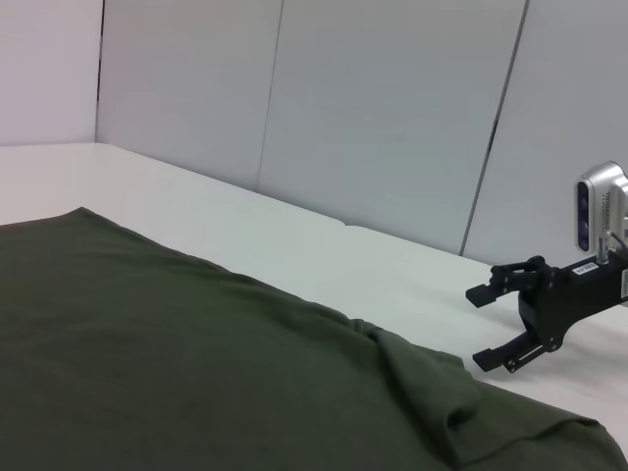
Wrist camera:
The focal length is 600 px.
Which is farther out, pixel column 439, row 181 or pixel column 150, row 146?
Pixel column 150, row 146
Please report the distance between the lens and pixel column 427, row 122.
About 0.878 m
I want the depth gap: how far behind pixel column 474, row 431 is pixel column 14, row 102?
About 0.597 m
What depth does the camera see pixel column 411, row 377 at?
About 0.491 m
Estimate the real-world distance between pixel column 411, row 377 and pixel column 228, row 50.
About 0.720 m
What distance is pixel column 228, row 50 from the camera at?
About 1.021 m
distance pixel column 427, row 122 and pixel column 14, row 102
About 0.701 m
